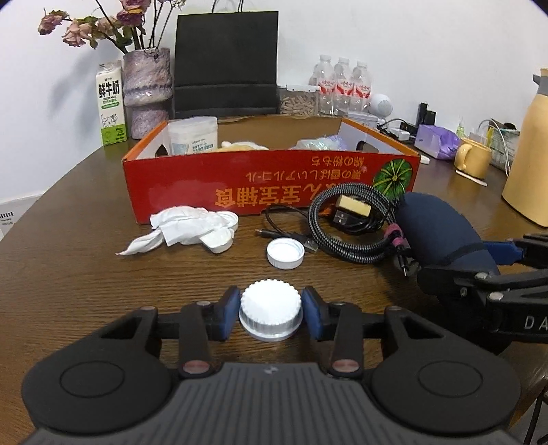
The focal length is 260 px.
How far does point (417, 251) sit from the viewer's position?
0.524 feet

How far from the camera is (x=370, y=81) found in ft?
2.141

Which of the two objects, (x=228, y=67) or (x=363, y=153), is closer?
(x=363, y=153)

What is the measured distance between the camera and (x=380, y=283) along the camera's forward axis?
0.190m

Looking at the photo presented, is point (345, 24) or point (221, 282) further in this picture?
point (345, 24)

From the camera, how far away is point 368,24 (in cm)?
57.2

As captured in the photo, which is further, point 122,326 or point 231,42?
point 231,42

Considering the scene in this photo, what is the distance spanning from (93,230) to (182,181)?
125mm

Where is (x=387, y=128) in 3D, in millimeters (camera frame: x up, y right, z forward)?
(329, 379, 734)

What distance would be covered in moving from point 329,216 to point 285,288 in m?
0.127

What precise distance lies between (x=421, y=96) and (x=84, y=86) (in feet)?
3.727

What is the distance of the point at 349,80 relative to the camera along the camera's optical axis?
2.134 feet

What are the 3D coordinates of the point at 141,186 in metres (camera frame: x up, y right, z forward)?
(0.040, -0.124, 0.219)

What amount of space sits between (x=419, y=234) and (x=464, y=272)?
0.049 m

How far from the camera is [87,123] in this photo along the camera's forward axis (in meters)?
0.595

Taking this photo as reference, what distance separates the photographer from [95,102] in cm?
56.8

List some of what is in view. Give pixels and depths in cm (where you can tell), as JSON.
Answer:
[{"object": "coiled braided cable", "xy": [349, 223]}, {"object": "smaller open cap", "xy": [285, 252], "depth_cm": 20.4}, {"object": "ribbed white cap", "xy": [271, 313], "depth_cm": 14.1}, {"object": "crumpled tissue", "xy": [178, 228], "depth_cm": 20.3}, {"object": "red box", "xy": [271, 187], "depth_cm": 24.7}, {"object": "white tub", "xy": [194, 135], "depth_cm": 29.4}]

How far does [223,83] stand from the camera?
0.542m
